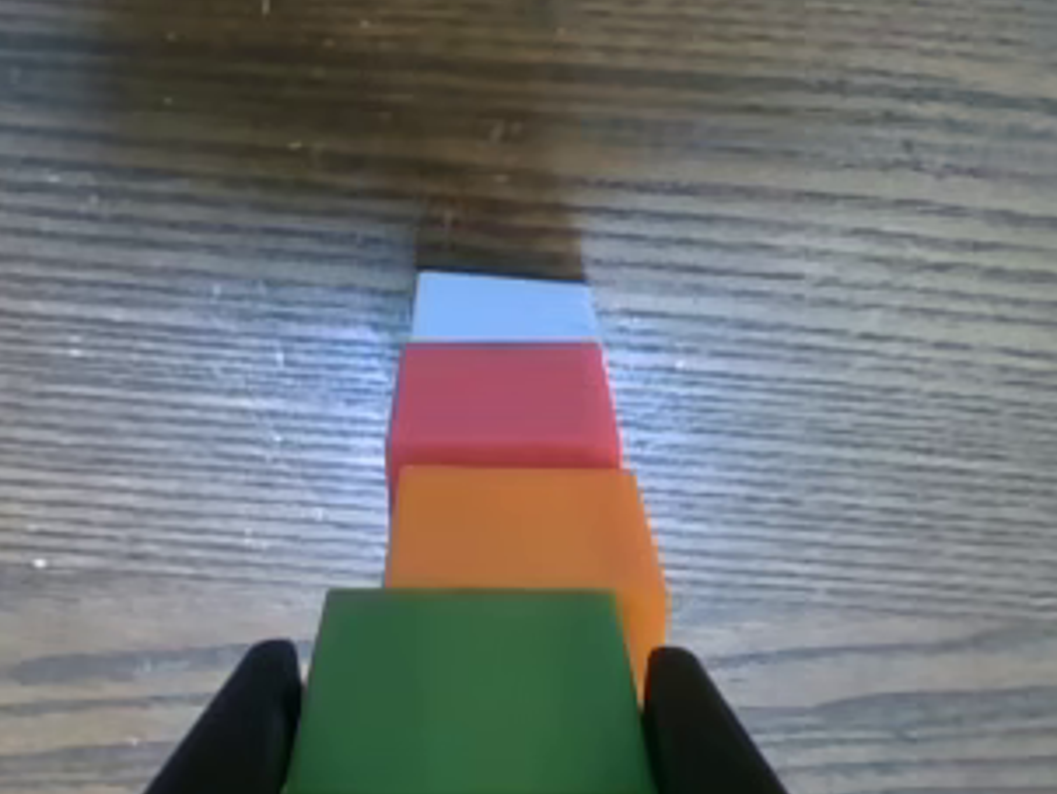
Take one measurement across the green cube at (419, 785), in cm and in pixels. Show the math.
Real size ≈ 2.6 cm
Edges: (288, 785), (652, 785)
Size in pixels = 652 − 288 = 364 px
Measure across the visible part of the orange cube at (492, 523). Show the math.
Real size ≈ 3.0 cm
Edges: (399, 487), (663, 590)
Size in pixels = √((663 − 399)² + (590 − 487)²) = 283 px
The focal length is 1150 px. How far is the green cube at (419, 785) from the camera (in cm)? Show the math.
Distance from the camera = focal length × real size ÷ size in pixels = 1150 × 2.6 ÷ 364 = 8.2 cm
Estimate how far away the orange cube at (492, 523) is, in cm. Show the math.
Distance from the camera = focal length × real size ÷ size in pixels = 1150 × 3.0 ÷ 283 = 12.2 cm
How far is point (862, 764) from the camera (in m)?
0.212
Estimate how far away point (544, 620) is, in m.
0.097
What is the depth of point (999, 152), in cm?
16.3
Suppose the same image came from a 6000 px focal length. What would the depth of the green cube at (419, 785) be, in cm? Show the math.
Distance from the camera = focal length × real size ÷ size in pixels = 6000 × 2.6 ÷ 364 = 42.9 cm
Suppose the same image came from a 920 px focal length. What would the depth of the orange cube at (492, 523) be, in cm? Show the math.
Distance from the camera = focal length × real size ÷ size in pixels = 920 × 3.0 ÷ 283 = 9.8 cm
